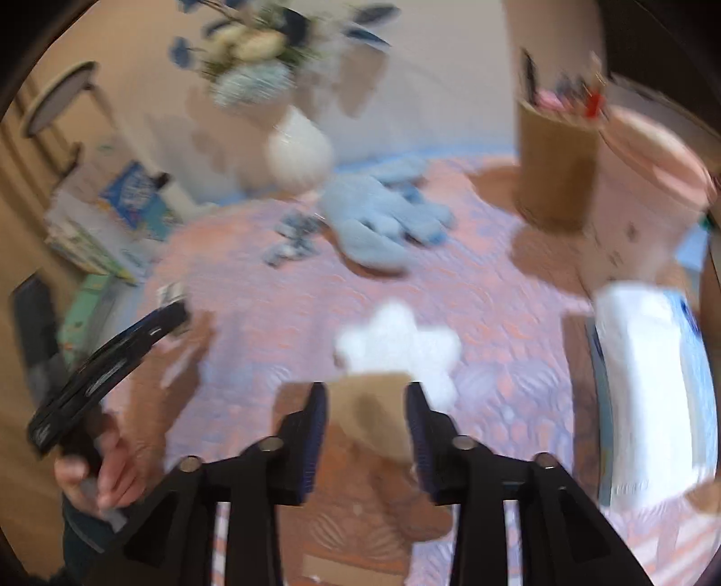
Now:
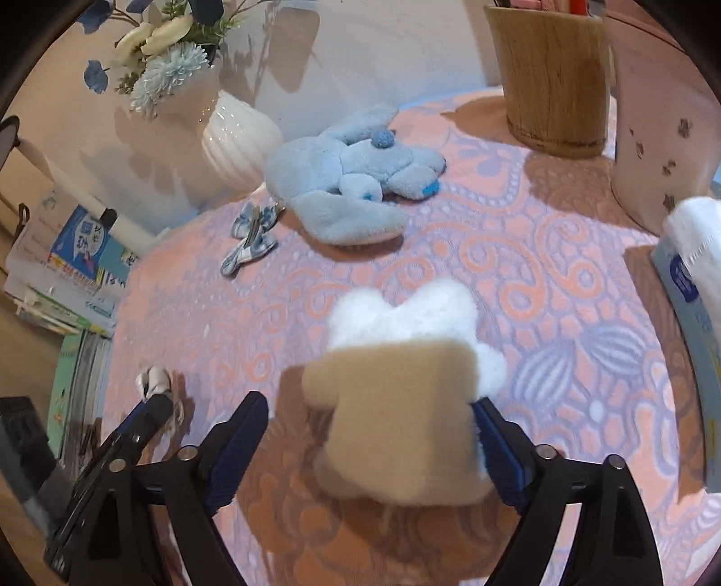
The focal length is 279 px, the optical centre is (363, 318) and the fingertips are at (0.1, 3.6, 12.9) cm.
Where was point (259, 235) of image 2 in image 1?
[299, 237]
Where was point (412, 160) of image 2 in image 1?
[431, 216]
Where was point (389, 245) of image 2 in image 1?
[396, 273]
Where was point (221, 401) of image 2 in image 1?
[250, 357]
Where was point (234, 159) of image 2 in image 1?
[291, 169]
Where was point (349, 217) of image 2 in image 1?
[374, 248]
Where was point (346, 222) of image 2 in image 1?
[371, 251]
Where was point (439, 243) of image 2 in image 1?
[431, 281]
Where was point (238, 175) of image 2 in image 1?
[291, 181]
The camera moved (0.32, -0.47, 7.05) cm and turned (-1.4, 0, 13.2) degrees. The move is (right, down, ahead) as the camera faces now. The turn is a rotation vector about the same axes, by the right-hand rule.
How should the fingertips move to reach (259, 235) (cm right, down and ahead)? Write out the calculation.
Same point in image 1: (299, 237)
Lens distortion: too large to triangulate
Depth by eye ≈ 22.0 cm
Right of the camera ≈ -9.0 cm
Down from the camera ≈ -7.1 cm
Offset = (right, down, depth) - fingertips = (-9.0, -7.1, 22.0) - (0.1, 3.6, 12.9) = (-9.1, -10.7, 9.1) cm
Between the fingers? no
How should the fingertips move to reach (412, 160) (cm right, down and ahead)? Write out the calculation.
Same point in image 1: (431, 216)
Lens distortion: too large to triangulate
Depth by eye ≈ 16.6 cm
Right of the camera ≈ 3.4 cm
Down from the camera ≈ -10.8 cm
Offset = (right, down, depth) - fingertips = (3.4, -10.8, 16.6) - (0.1, 3.6, 12.9) = (3.3, -14.4, 3.7) cm
Between the fingers? no
